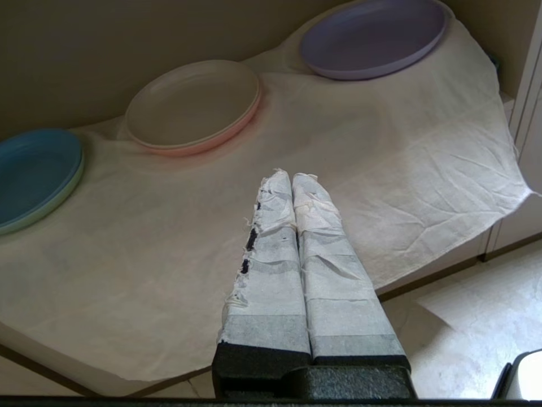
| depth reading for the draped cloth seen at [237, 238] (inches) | 17.5 |
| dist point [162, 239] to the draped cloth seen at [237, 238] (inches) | 3.6 |
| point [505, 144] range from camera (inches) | 19.7 |
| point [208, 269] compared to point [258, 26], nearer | point [208, 269] |
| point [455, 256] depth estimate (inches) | 28.6 |
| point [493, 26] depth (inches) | 18.8 |
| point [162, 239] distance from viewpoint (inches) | 17.3 |
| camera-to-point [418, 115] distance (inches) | 18.4 |
